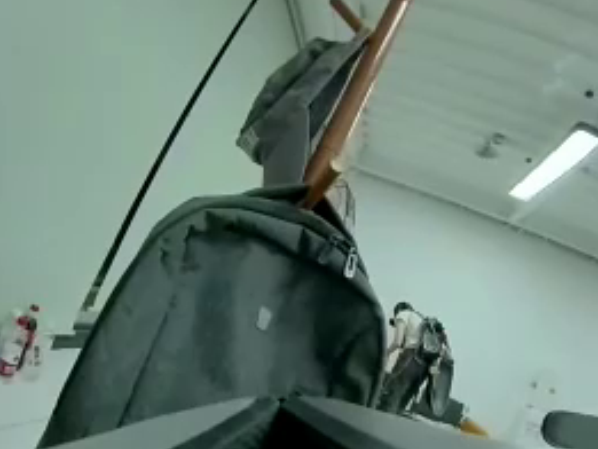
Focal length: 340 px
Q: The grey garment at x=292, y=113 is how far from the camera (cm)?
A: 40.5 cm
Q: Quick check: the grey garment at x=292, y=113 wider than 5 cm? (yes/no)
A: yes
